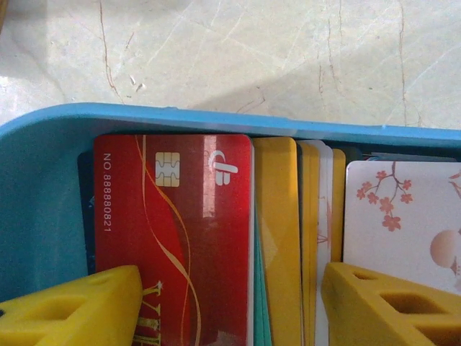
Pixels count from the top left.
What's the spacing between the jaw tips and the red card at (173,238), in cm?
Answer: 2.4 centimetres
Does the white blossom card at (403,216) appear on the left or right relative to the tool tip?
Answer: Right
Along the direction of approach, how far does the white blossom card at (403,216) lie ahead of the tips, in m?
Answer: 0.006 metres
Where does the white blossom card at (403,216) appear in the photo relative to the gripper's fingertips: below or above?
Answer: Above
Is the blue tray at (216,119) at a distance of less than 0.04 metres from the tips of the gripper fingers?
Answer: No
